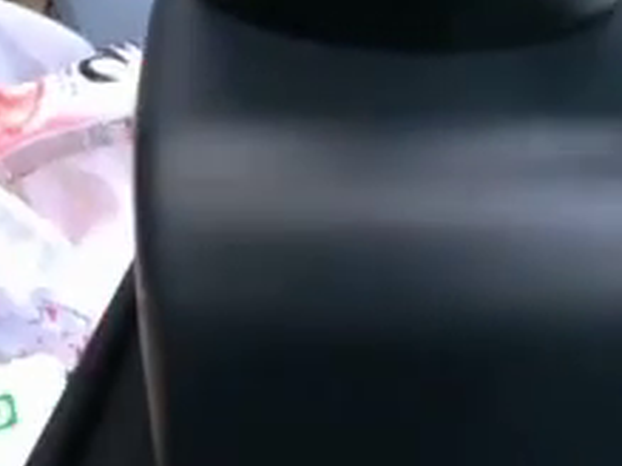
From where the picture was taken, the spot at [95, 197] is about 72.8 cm away.
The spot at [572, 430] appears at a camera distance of 6.0 cm.
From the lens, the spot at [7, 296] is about 51.5 cm away.
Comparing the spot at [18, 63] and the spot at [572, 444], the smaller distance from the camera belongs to the spot at [572, 444].
